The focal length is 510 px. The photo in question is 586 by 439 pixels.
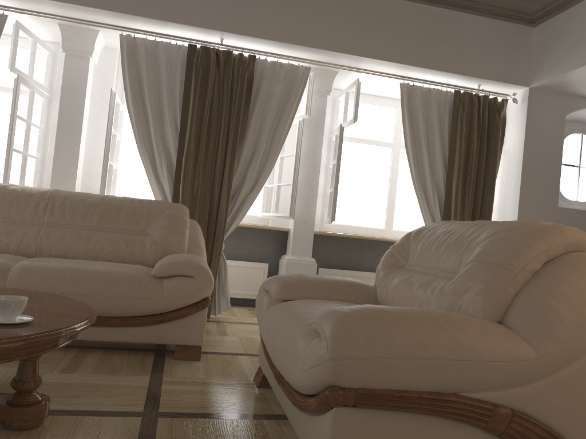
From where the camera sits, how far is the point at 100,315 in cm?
271

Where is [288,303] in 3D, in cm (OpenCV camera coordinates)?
(-2, 36, 220)

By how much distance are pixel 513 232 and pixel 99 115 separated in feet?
13.1

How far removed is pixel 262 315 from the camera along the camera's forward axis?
2354mm

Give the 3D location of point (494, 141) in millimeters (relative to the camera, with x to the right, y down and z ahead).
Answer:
(1845, -717, 4656)

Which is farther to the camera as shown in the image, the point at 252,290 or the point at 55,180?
the point at 252,290

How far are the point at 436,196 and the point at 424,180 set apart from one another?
182 mm

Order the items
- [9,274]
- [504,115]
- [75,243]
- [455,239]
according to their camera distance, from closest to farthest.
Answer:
[455,239] < [9,274] < [75,243] < [504,115]

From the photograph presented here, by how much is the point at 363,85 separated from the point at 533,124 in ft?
5.36

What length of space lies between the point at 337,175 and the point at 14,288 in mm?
2957

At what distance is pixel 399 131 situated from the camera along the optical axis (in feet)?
17.9

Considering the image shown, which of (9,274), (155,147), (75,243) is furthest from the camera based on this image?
(155,147)

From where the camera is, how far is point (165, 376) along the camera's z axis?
97.5 inches

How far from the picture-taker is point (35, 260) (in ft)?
9.06

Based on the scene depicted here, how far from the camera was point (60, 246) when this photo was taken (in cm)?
313

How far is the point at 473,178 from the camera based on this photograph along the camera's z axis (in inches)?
184

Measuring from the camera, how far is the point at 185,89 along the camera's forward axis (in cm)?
409

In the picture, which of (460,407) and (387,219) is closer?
(460,407)

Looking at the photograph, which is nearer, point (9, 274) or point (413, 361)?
point (413, 361)

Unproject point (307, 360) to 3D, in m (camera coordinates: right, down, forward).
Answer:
(0.04, 0.42, 1.51)

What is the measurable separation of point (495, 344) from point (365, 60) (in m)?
3.36

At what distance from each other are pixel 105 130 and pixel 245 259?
1.78 meters

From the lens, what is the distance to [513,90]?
187 inches
